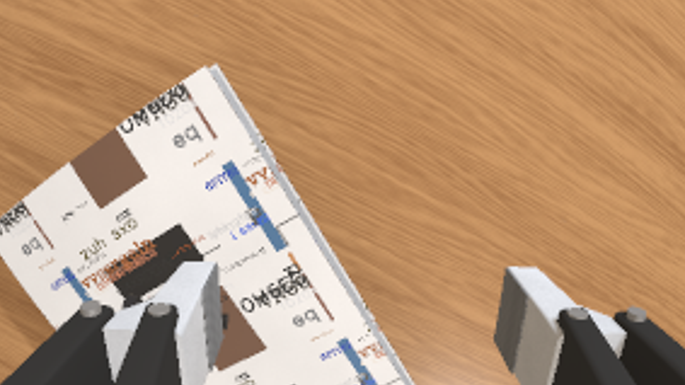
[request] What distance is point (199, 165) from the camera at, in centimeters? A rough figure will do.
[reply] 22 centimeters
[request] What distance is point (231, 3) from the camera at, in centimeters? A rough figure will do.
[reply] 22 centimeters
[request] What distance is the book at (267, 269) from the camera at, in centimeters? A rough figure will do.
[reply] 23 centimeters
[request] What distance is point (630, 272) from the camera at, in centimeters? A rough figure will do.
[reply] 26 centimeters
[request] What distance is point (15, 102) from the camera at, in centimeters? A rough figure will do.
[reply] 23 centimeters
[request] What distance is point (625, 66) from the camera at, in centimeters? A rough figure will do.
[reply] 23 centimeters
